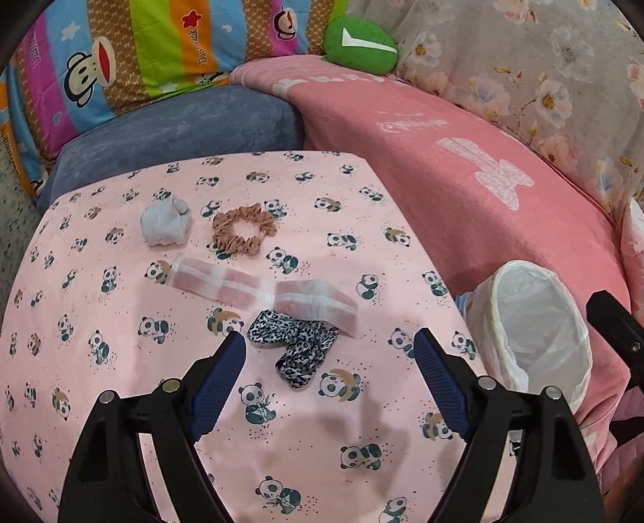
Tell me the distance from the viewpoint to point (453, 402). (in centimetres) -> 6.9 centimetres.
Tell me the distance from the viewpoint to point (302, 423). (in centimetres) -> 17.0 centimetres.
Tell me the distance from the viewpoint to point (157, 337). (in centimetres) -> 19.3 centimetres.
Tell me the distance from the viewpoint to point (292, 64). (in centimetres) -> 74.4 centimetres.
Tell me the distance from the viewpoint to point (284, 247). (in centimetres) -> 27.8 centimetres.
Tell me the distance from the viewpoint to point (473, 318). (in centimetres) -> 27.6 centimetres.
